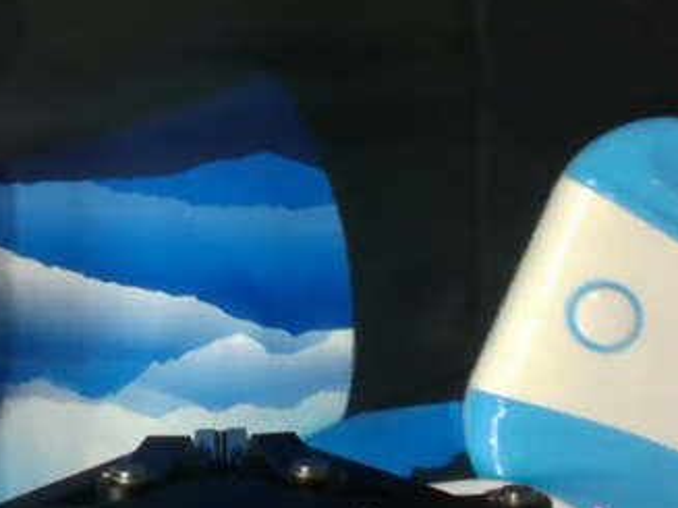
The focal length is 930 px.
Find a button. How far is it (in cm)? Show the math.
Position in the image: (602, 305)
Edges: (569, 317), (641, 317)
Size in the image = 641 - 569 = 72 px
Actual size: about 2.3 cm
Depth = focal length * actual size / size in the image = 930 * 2.3 / 72 = 29.7 cm
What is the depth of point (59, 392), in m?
0.33
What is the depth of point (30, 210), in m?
0.34
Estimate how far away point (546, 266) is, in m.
0.31
